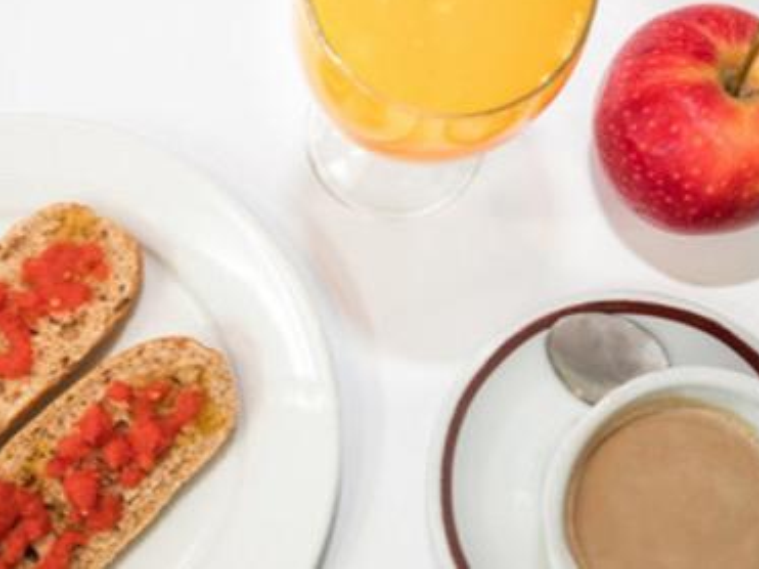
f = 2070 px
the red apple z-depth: 66.1 cm
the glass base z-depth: 71.0 cm
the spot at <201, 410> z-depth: 66.6 cm
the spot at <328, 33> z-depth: 62.5 cm
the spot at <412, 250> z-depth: 69.8 cm
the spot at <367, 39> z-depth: 62.6 cm
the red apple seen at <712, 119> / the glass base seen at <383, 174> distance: 11.5 cm
